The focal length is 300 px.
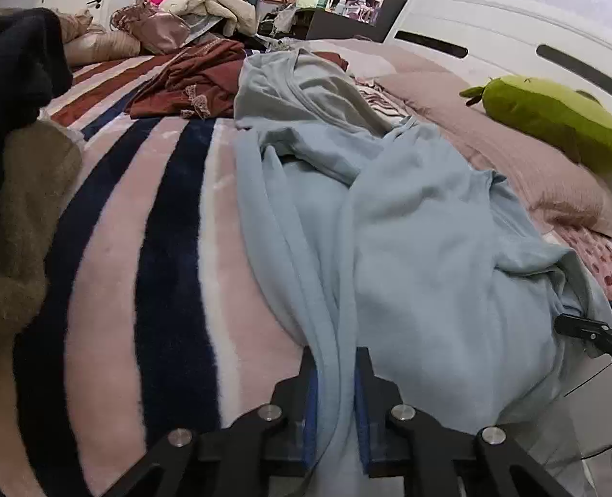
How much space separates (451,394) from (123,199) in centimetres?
22.3

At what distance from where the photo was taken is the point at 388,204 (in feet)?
0.627

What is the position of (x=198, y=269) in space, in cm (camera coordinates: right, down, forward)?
(-5.5, 1.0, 14.3)

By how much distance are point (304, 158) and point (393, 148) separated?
9.5 cm

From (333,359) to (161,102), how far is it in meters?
0.363

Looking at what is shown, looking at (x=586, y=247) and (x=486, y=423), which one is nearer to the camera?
(x=486, y=423)

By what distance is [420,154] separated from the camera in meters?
0.274

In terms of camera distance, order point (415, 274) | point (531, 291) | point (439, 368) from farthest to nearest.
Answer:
point (531, 291) > point (415, 274) > point (439, 368)

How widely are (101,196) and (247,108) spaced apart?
179 millimetres

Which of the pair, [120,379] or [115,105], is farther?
[115,105]

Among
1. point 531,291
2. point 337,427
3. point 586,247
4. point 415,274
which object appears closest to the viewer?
point 337,427

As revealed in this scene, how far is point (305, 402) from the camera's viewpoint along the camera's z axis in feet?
0.267

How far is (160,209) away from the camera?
0.172 metres

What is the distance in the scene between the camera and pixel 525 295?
17.3cm

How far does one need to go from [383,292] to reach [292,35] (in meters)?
1.799

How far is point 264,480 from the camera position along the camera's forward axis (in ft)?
0.173

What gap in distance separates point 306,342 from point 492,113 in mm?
658

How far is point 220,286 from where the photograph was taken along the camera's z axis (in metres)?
0.137

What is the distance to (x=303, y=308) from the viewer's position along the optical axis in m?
0.126

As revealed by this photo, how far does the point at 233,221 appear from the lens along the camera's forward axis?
0.177 meters

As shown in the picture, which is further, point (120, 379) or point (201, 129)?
point (201, 129)

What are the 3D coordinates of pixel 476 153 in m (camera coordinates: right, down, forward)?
(0.274, -0.166, 0.413)

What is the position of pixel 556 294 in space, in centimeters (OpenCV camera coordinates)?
(20.9, 3.3, 18.0)
